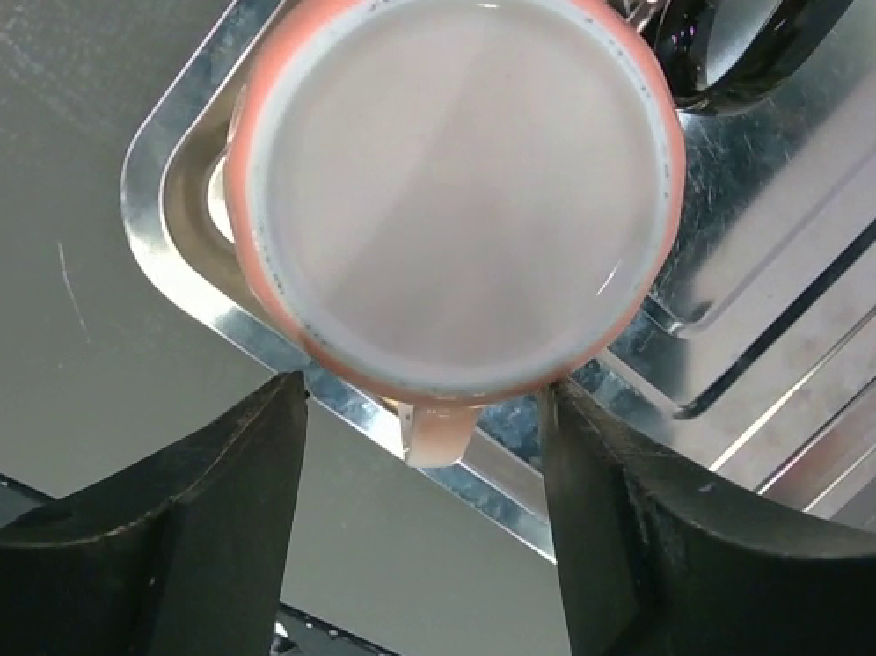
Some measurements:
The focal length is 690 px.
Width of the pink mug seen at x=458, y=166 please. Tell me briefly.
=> Around 3.0 inches, I'd say.
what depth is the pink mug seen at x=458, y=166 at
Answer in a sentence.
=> The camera is 4.4 inches from the pink mug seen at x=458, y=166.
